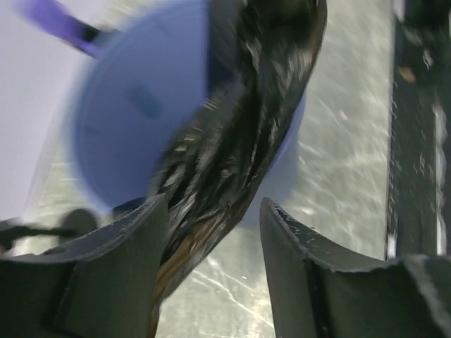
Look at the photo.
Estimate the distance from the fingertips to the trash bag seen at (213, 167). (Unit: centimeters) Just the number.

7.4

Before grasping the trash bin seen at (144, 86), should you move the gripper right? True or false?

False

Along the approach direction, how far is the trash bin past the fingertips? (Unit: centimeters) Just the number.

24.5

